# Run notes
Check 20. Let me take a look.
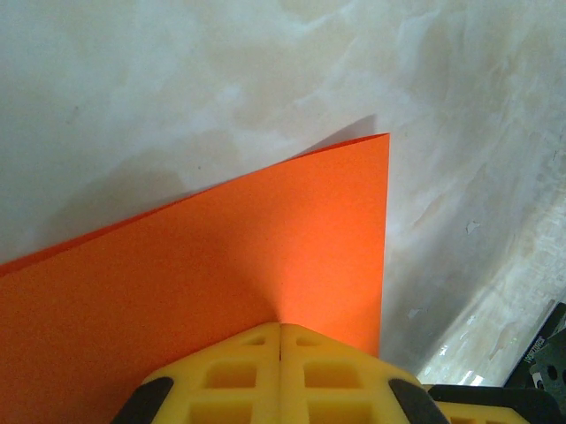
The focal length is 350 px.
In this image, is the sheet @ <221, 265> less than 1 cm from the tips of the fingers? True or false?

False.

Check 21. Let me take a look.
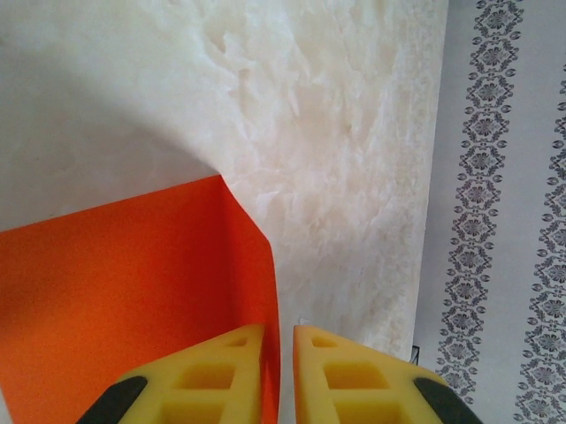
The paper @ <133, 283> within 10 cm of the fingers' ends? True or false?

True.

